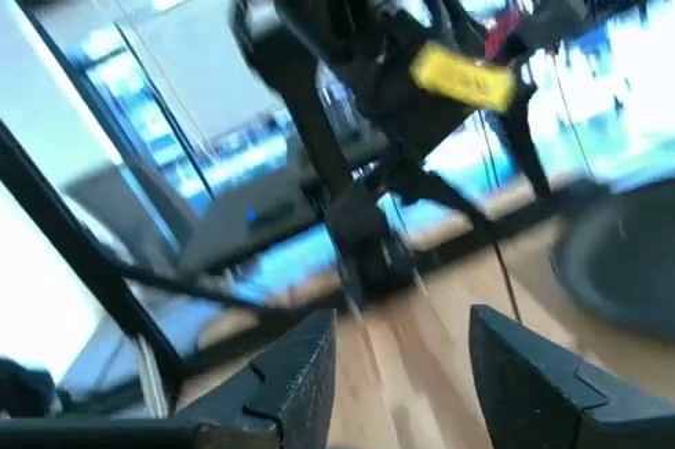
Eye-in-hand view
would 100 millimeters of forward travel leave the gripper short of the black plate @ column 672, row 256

yes

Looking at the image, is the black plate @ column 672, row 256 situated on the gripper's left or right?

That's right.

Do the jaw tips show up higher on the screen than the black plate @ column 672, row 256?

No.

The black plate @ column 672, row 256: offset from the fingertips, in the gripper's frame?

Move 212 millimeters right, 61 millimeters down and 199 millimeters forward.

